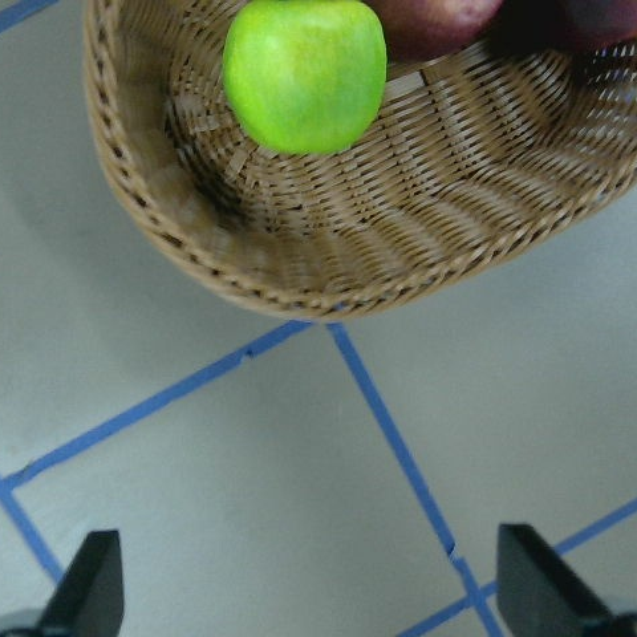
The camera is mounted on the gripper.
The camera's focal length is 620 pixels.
How far forward is the apple at (303, 60), measured from the fingertips along where the gripper points? Close to 10.9 cm.
Camera frame question: should the TCP go up or down to point at the apple at (303, 60)? Shift up.
